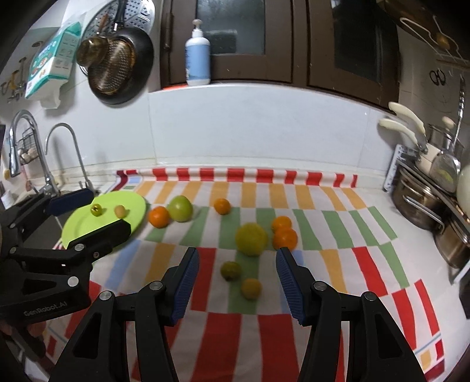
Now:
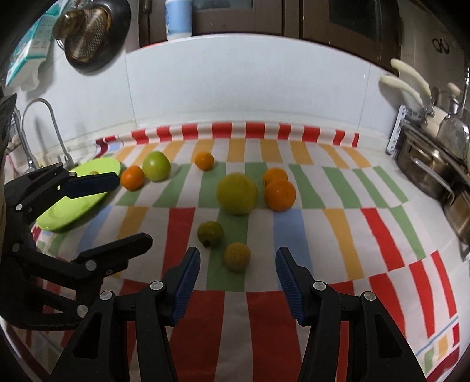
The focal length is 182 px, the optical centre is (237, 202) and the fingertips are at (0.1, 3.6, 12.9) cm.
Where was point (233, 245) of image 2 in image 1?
[248, 280]
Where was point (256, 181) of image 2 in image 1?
[266, 226]
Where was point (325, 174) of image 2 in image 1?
[323, 217]
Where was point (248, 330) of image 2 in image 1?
[258, 342]
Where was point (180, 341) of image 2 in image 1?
[204, 351]
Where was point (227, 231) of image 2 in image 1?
[243, 269]
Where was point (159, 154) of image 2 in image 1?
[183, 198]
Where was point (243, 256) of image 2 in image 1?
[255, 288]
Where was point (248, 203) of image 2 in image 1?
[259, 245]
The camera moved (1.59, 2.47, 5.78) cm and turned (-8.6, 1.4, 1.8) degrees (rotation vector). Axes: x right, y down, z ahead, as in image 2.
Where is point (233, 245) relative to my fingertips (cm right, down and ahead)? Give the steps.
Same point in image 1: (248, 280)
Lens distortion: too large to triangulate
Depth: about 17.1 cm
Right of the camera = (x - centre x) * depth / focal length = (233 - 237) * 17.1 / 182 = -0.4 cm
Down from the camera = (y - centre y) * depth / focal length = (245 - 202) * 17.1 / 182 = 4.0 cm
From the fingertips = (right, down, depth) - fingertips = (-0.4, 4.0, 17.1) - (0.1, 3.6, 12.9) = (-0.5, 0.4, 4.2) cm
If I closed now, would that point be between the fingertips? no
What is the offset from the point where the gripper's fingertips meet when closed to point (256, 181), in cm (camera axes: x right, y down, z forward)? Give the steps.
Same point in image 1: (266, 226)
Lens distortion: small
Without the rotation = (266, 226) rotated by (8.6, -1.4, -1.8) degrees = (262, 198)
Shift in y = 198 - 181 = 17 px
Pixels from centre = 198 - 202 = -4 px
Depth = (focal length * move down - pixels from centre * move ahead) / shift = (182 * 2.47 - (-4) * 5.78) / 17 = (449.54 - (-23.12)) / 17 = 472.66 / 17 = 27.8 cm
Right of the camera = (x - centre x) * depth / focal length = (256 - 237) * 27.8 / 182 = 2.9 cm
Down from the camera = (y - centre y) * depth / focal length = (181 - 202) * 27.8 / 182 = -3.2 cm
From the fingertips = (right, down, depth) - fingertips = (2.9, -3.2, 27.8) - (0.1, 3.6, 12.9) = (2.8, -6.8, 14.9) cm
If I closed now, would that point be between the fingertips? no
